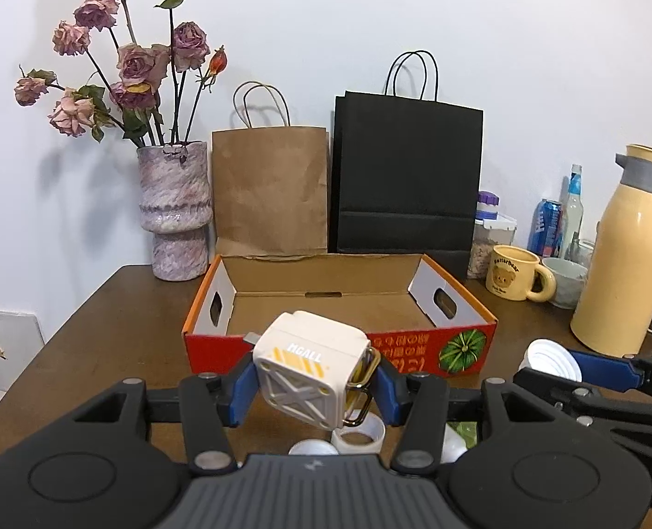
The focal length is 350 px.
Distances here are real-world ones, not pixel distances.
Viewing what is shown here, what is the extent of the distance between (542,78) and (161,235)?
892mm

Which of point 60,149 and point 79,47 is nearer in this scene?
point 79,47

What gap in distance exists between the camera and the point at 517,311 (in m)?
0.526

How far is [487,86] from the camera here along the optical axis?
61.5 centimetres

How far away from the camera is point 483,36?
1.874 feet

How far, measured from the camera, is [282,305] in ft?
1.697

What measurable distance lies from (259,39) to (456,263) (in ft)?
1.855

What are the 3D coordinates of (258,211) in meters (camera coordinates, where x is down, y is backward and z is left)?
(-0.094, -0.598, 0.119)

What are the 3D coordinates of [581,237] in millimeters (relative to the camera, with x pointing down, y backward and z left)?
(-81, -771, -715)

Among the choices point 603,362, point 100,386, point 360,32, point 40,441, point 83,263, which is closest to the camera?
point 40,441

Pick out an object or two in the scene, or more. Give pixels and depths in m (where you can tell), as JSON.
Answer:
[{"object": "red cardboard box", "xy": [410, 350], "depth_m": 0.339}, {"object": "yellow mug", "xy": [514, 274], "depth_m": 0.552}, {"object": "cream cube-shaped charger", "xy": [310, 368], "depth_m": 0.127}, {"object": "white cup", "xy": [359, 433]}, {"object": "lid", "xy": [549, 359], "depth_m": 0.165}, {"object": "vase", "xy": [176, 211], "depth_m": 0.526}]

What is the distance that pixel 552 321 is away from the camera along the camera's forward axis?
1.616 ft

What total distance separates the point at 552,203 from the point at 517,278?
0.284 meters

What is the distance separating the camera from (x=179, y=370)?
356mm

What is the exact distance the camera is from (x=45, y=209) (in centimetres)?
59.9

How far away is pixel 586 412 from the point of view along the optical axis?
10.5cm

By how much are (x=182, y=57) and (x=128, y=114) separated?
152mm

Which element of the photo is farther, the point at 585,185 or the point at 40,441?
the point at 585,185
